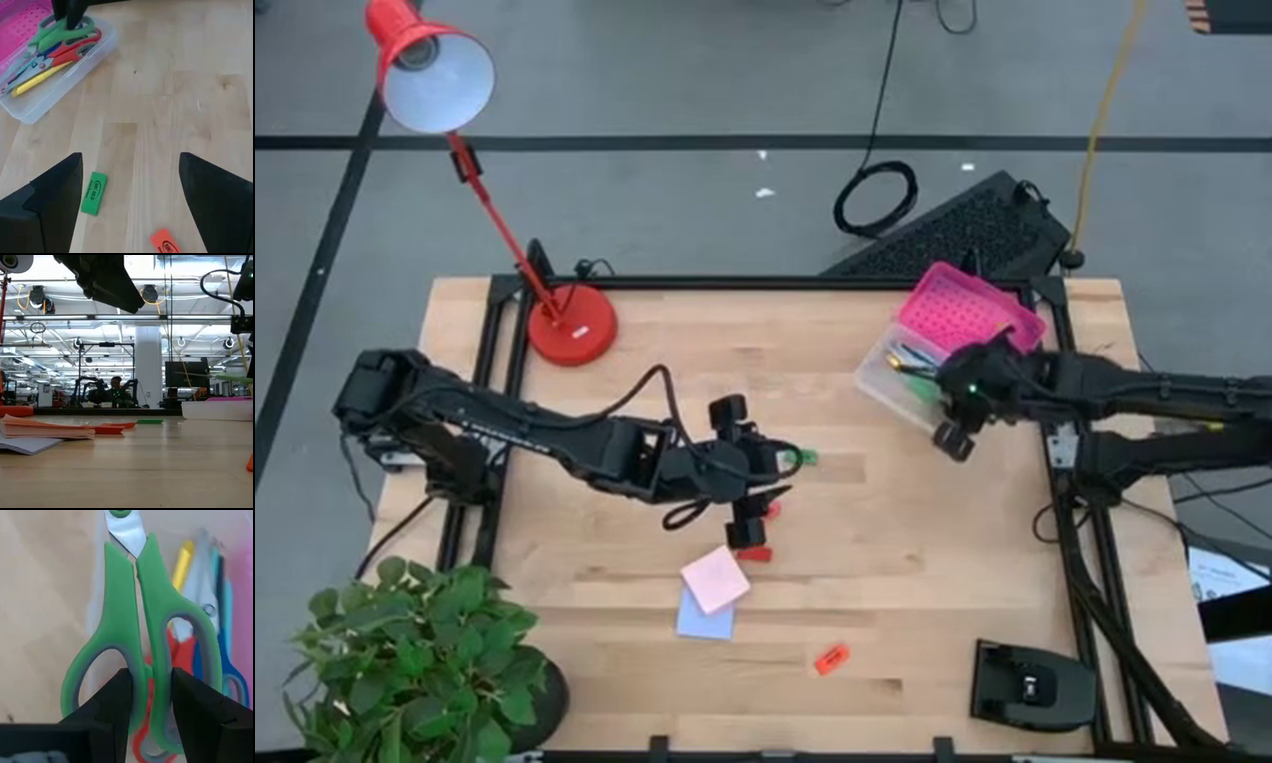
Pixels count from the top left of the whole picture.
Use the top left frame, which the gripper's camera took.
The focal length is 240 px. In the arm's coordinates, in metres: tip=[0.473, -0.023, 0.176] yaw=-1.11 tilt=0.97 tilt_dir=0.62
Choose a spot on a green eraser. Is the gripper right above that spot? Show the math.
Green eraser: pixel (93, 193)
Spot straight below the gripper: (157, 232)
Error right in the picture ~ -0.070 m
Error up in the picture ~ 0.045 m
Picture right, in the arm's axes = (cos(yaw), sin(yaw)) = (cos(-1.11), sin(-1.11)) = (0.445, -0.896)
Picture up, in the arm's axes = (-sin(yaw), cos(yaw)) = (0.896, 0.445)
Move = error right * picture right + error up * picture up = -0.070 * (0.445, -0.896) + 0.045 * (0.896, 0.445) = (0.009, 0.083) m
Target = tip + move = (0.473, -0.023) + (0.009, 0.083) = (0.482, 0.060) m
Length of the move = sqrt(0.009**2 + 0.083**2) = 0.083 m
Lined up (within 0.02 m)? 0.083 >= 0.02, so no
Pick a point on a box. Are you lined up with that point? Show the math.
Box: pixel (93, 54)
Spot straight below the gripper: (157, 232)
Error right in the picture ~ -0.069 m
Error up in the picture ~ 0.253 m
Picture right, in the arm's axes = (cos(yaw), sin(yaw)) = (cos(-1.11), sin(-1.11)) = (0.445, -0.896)
Picture up, in the arm's axes = (-sin(yaw), cos(yaw)) = (0.896, 0.445)
Move = error right * picture right + error up * picture up = -0.069 * (0.445, -0.896) + 0.253 * (0.896, 0.445) = (0.196, 0.174) m
Target = tip + move = (0.473, -0.023) + (0.196, 0.174) = (0.669, 0.151) m
Length of the move = sqrt(0.196**2 + 0.174**2) = 0.262 m
Lined up (within 0.02 m)? 0.262 >= 0.02, so no
